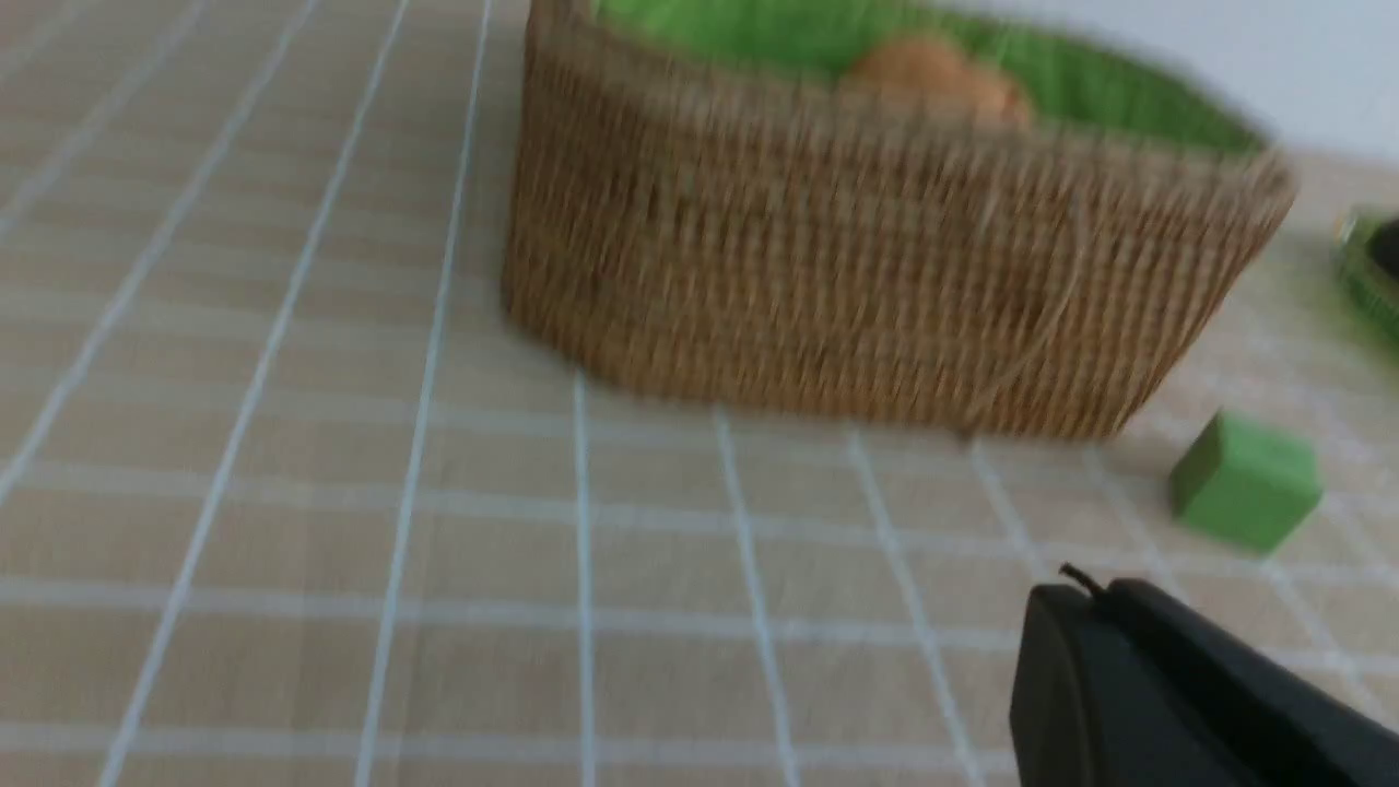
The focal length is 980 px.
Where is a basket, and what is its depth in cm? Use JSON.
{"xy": [876, 274], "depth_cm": 30.7}
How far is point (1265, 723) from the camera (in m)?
0.087
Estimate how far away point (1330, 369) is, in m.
0.456
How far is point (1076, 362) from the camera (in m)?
0.342
